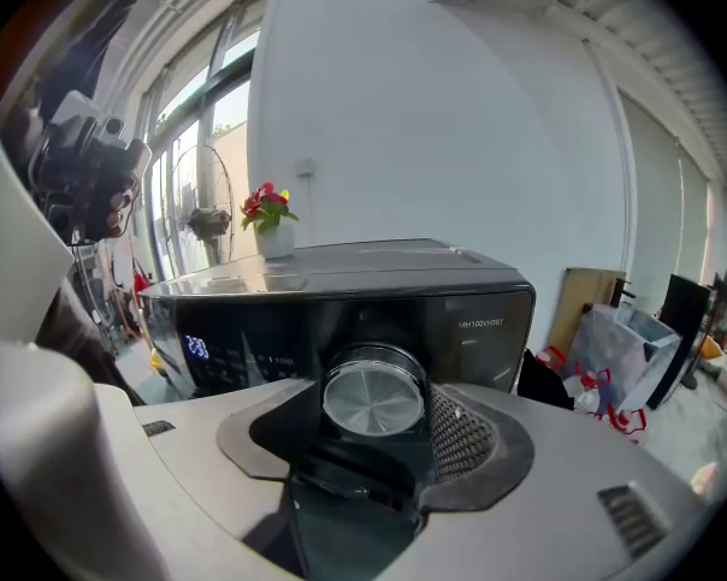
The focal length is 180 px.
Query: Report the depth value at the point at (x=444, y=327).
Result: around 10 centimeters
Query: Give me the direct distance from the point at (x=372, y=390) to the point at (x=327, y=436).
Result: around 7 centimeters
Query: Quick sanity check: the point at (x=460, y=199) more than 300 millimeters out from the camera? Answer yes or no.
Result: yes
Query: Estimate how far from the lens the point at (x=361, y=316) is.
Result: around 11 centimeters
